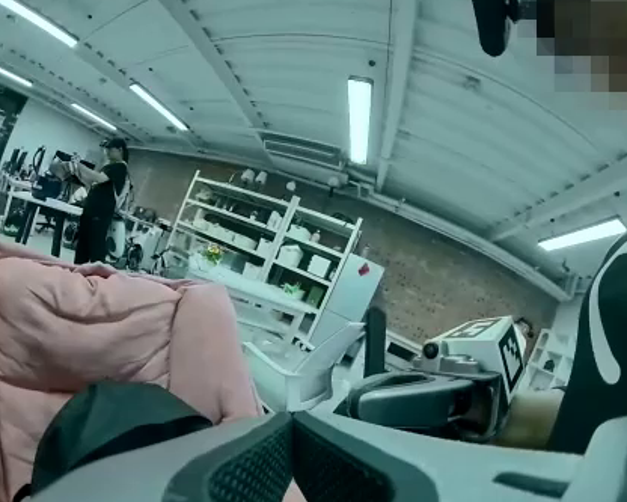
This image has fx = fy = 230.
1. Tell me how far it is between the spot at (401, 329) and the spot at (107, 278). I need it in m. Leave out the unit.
3.83
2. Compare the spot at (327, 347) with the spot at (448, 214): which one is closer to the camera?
spot at (327, 347)
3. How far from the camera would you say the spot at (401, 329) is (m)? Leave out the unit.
3.47
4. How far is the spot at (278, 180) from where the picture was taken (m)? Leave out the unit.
4.02
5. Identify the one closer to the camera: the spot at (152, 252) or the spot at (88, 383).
spot at (88, 383)
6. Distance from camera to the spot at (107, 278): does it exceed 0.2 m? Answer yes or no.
yes
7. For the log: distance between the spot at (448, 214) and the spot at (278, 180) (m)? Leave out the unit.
2.97
